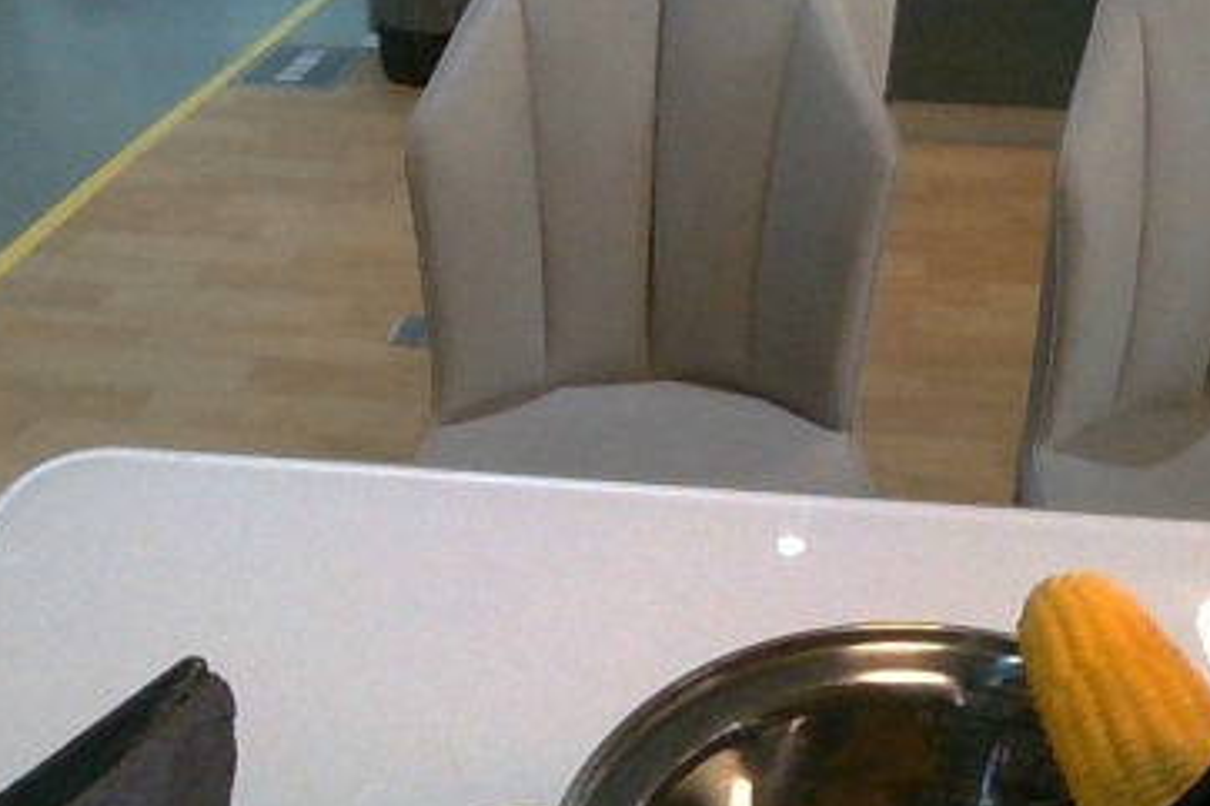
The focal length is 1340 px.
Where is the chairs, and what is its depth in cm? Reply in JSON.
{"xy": [660, 202], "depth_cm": 144.0}
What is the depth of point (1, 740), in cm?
61.2
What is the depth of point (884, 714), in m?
0.45
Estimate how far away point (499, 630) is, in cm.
68.9
